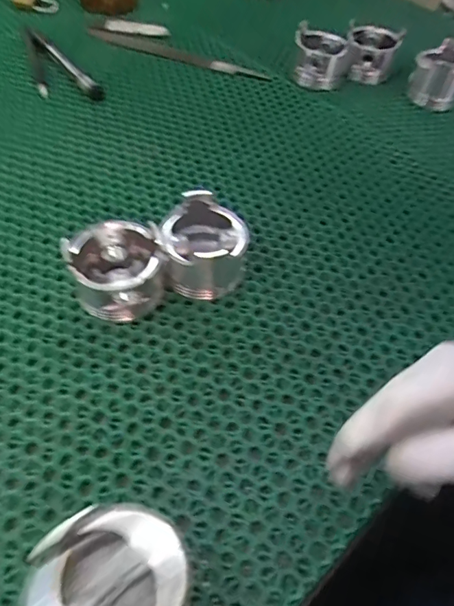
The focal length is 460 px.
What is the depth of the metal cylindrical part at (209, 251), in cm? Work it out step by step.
Edges: (204, 189), (204, 300)
True size ≈ 8.3 cm
Apparent size = 300 - 189 = 111 px
Depth = focal length * true size / apparent size = 460 * 8.3 / 111 = 34.4 cm
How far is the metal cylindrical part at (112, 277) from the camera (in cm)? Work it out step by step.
Edges: (62, 256), (166, 256)
True size ≈ 7.6 cm
Apparent size = 166 - 62 = 104 px
Depth = focal length * true size / apparent size = 460 * 7.6 / 104 = 33.6 cm
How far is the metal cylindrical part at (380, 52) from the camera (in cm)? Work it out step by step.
Edges: (374, 25), (374, 85)
True size ≈ 7.6 cm
Apparent size = 85 - 25 = 60 px
Depth = focal length * true size / apparent size = 460 * 7.6 / 60 = 58.3 cm
